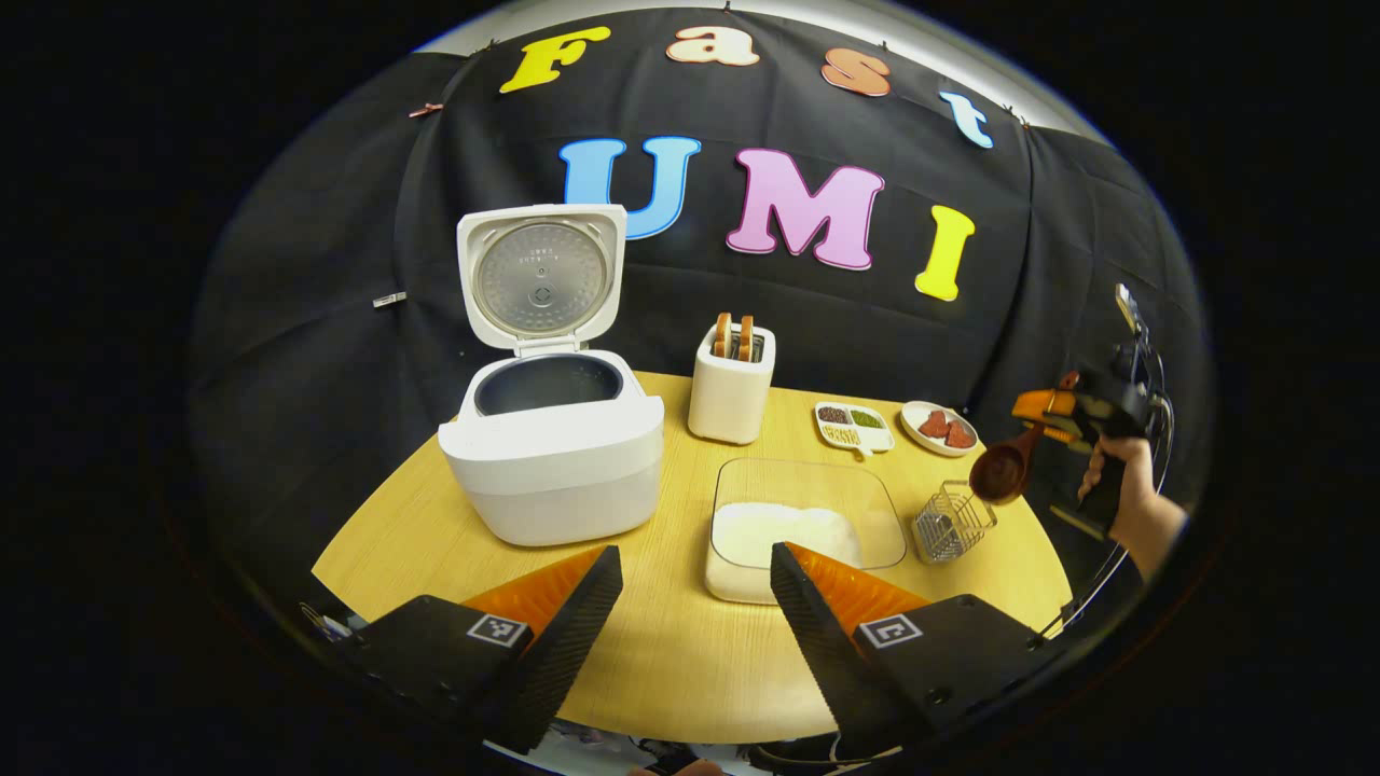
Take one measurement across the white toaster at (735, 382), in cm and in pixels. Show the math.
Actual span ~ 11.8 cm
Edges: (693, 375), (768, 389)
Span in the image = sqrt((768 - 693)**2 + (389 - 375)**2) = 76 px
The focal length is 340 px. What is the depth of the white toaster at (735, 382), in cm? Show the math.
Depth = focal length * actual span / span in the image = 340 * 11.8 / 76 = 52.8 cm
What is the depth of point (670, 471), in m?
0.513
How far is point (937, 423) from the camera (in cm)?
64.9
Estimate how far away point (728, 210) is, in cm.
65.5
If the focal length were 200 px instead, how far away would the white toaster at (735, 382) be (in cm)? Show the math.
Depth = focal length * actual span / span in the image = 200 * 11.8 / 76 = 31.1 cm
